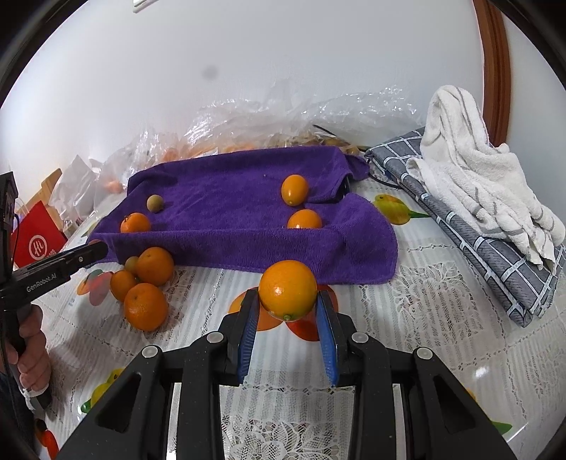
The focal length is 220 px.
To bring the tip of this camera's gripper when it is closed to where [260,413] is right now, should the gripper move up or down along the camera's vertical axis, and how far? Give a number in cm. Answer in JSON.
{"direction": "down", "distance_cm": 6.7}

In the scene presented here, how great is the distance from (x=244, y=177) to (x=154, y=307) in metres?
0.242

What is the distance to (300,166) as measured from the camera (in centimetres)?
32.0

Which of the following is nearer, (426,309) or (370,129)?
(426,309)

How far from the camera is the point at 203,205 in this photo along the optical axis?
0.909ft

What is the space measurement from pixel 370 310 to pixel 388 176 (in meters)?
0.225

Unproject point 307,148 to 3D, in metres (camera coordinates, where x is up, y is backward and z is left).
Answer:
(0.143, -0.313, -0.031)

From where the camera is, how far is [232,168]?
0.341 meters

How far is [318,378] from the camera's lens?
0.379 feet

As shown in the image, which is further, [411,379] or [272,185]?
[272,185]

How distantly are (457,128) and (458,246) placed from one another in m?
0.145

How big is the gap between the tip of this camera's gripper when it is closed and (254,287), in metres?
0.054

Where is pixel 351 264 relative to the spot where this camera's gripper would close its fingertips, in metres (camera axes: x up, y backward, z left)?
(0.019, -0.034, -0.049)

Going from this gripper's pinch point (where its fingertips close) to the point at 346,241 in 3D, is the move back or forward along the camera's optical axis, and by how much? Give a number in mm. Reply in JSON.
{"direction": "forward", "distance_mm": 28}

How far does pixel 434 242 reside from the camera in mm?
186

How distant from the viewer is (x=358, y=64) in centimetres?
30.4

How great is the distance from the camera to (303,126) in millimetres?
328

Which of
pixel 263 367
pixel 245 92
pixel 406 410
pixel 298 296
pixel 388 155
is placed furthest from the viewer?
pixel 245 92

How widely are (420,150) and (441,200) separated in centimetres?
12.3

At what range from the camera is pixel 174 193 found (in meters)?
0.322

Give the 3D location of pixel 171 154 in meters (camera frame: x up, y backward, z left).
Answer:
(0.176, -0.372, 0.236)

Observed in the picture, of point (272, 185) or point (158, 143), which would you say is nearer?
point (272, 185)

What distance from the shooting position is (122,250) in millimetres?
200

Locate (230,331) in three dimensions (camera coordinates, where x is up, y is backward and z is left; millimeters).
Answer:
(-36, -80, 23)

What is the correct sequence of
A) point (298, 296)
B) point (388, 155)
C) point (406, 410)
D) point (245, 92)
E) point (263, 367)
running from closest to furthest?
point (406, 410) < point (298, 296) < point (263, 367) < point (388, 155) < point (245, 92)

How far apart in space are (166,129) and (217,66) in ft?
0.669

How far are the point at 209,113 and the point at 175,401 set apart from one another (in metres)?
0.451
